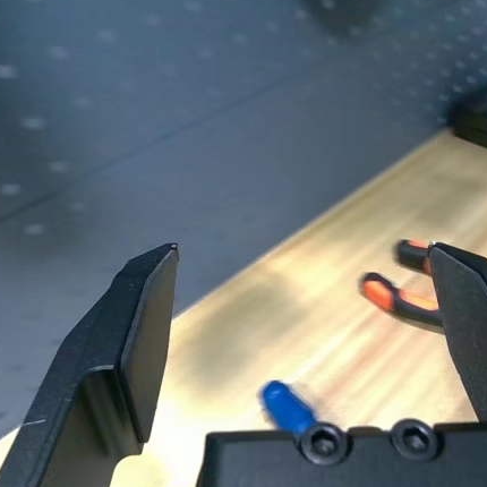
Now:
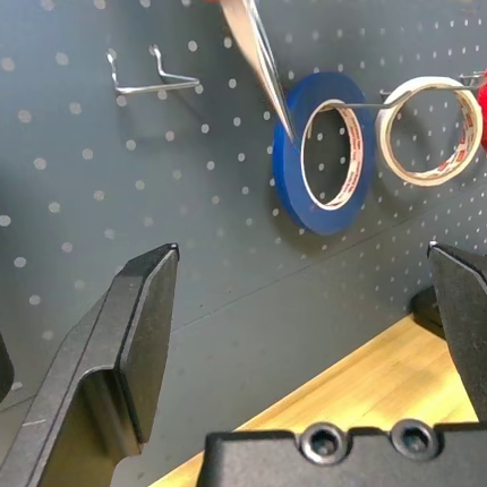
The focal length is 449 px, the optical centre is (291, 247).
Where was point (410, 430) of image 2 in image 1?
on the gripper
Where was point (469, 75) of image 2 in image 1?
out of view
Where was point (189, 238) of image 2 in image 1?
[195, 0]
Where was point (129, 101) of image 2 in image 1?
out of view
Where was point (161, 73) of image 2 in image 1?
out of view
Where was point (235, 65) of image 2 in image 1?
out of view
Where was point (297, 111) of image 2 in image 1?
out of view
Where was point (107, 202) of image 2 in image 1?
out of view
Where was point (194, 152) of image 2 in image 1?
out of view
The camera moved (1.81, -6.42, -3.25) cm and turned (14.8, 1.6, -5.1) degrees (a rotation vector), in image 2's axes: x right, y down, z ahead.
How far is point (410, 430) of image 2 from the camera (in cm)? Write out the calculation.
In image 1: it moves with the camera, so can't triangulate
Depth ≈ 6.3 cm
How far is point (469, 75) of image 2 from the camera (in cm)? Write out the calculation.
In image 1: out of view, so can't triangulate
Depth ≈ 43.6 cm
